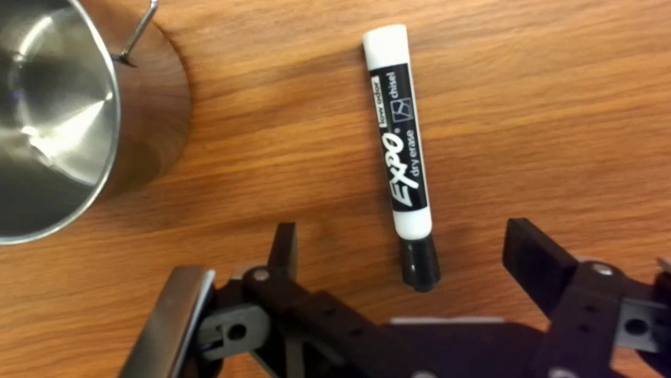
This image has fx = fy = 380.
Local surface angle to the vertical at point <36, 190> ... 0°
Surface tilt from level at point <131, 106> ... 83°
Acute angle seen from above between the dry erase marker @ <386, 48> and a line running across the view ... 79°
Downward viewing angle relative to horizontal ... 77°
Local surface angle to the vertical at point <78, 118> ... 88°
